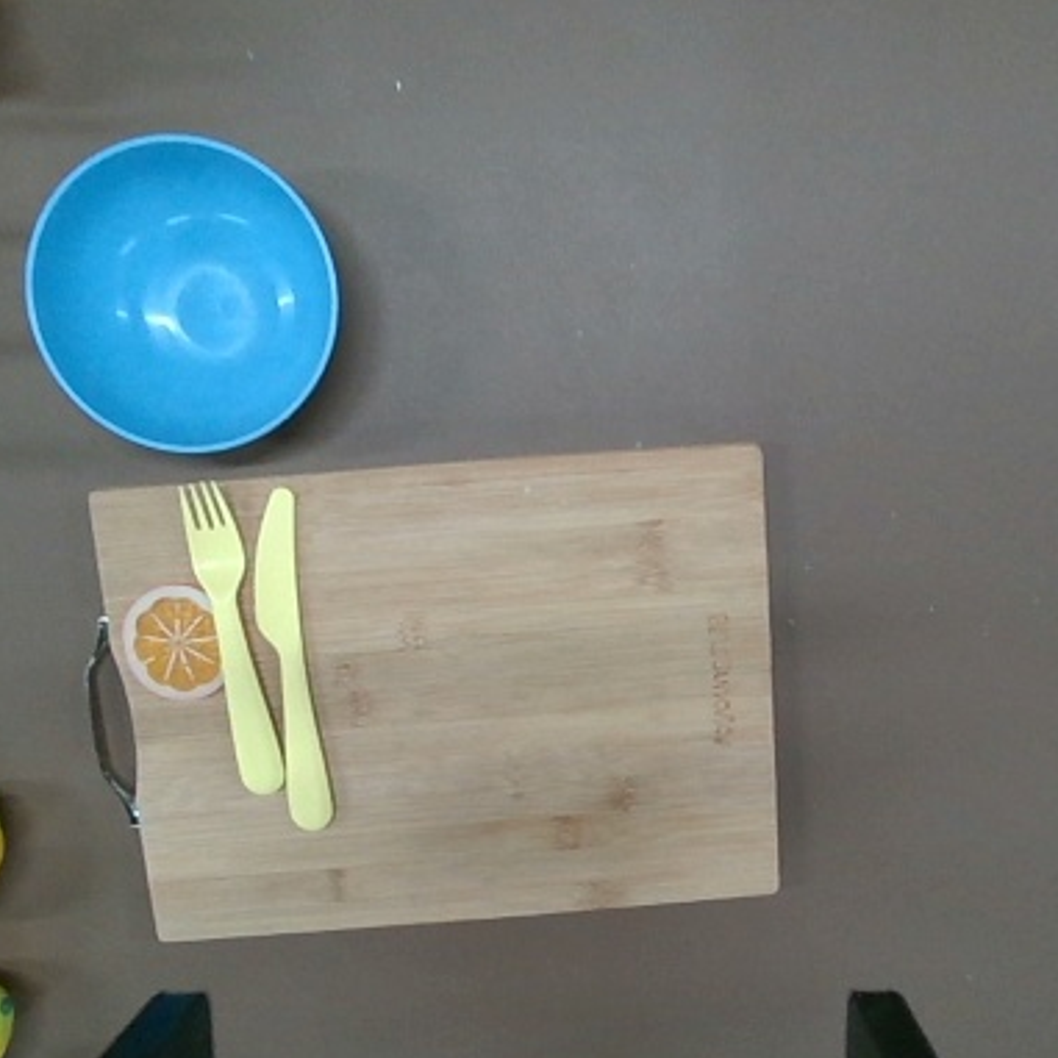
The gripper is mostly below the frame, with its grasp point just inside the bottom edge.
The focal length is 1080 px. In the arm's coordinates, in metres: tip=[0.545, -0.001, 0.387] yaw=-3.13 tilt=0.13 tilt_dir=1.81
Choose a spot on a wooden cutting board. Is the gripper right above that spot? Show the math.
Wooden cutting board: pixel (540, 631)
Where the gripper would land: (556, 576)
Gap right in the image ≈ -0.009 m
Gap up in the image ≈ -0.027 m
Image right, in the arm's axes = (cos(yaw), sin(yaw)) = (cos(-3.13), sin(-3.13)) = (-1.000, -0.012)
Image up, in the arm's axes = (-sin(yaw), cos(yaw)) = (0.012, -1.000)
Move = gap right × image right + gap up × image up = -0.009 × (-1.000, -0.012) + (-0.027) × (0.012, -1.000) = (0.009, 0.027) m
Goal = tip + move = (0.545, -0.001) + (0.009, 0.027) = (0.554, 0.026) m
Length of the move = √(0.009² + 0.027²) = 0.028 m
Lined up (within 0.02 m)? 0.028 ≥ 0.02, so no
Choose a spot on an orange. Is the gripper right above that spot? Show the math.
Orange: pixel (168, 631)
Where the gripper would land: (556, 576)
Gap right in the image ≈ -0.192 m
Gap up in the image ≈ -0.021 m
Image right, in the arm's axes = (cos(yaw), sin(yaw)) = (cos(-3.13), sin(-3.13)) = (-1.000, -0.012)
Image up, in the arm's axes = (-sin(yaw), cos(yaw)) = (0.012, -1.000)
Move = gap right × image right + gap up × image up = -0.192 × (-1.000, -0.012) + (-0.021) × (0.012, -1.000) = (0.192, 0.023) m
Goal = tip + move = (0.545, -0.001) + (0.192, 0.023) = (0.737, 0.022) m
Length of the move = √(0.192² + 0.023²) = 0.193 m
Lined up (within 0.02 m)? 0.193 ≥ 0.02, so no
